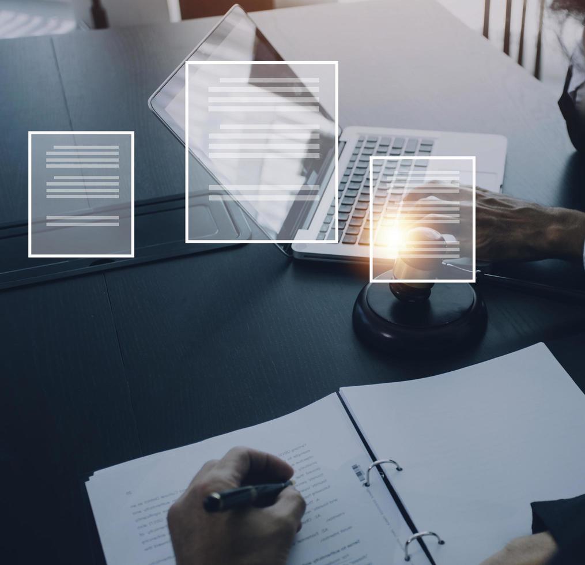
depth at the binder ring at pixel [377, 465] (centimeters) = 86.4
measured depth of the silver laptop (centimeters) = 120.6
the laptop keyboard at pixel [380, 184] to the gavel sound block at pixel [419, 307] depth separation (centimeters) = 17.9
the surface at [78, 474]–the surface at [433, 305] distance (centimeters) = 36.7
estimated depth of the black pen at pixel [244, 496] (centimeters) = 78.8
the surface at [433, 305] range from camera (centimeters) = 97.2
